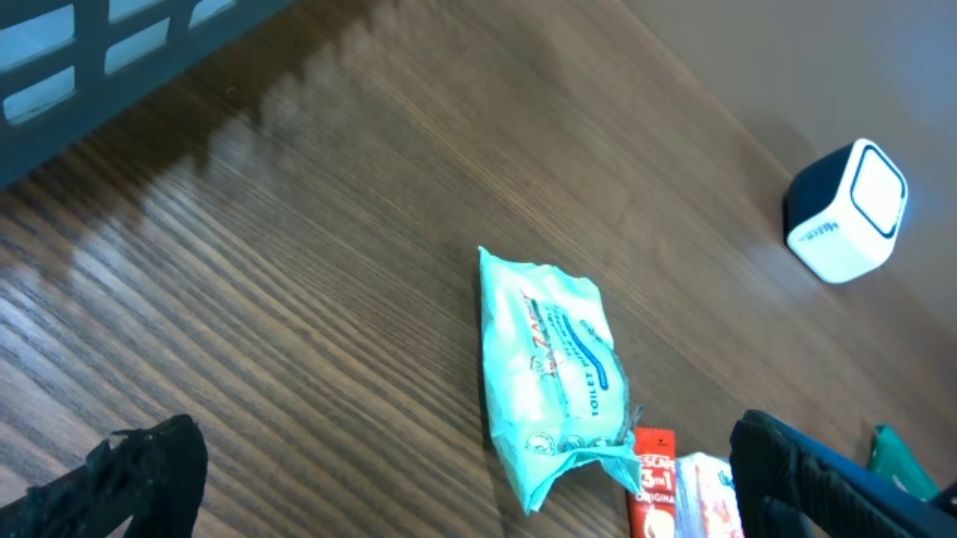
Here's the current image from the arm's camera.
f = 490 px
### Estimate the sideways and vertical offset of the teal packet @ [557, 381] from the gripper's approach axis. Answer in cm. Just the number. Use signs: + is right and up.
3.4, -6.3

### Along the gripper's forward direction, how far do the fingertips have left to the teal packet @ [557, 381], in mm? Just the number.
96

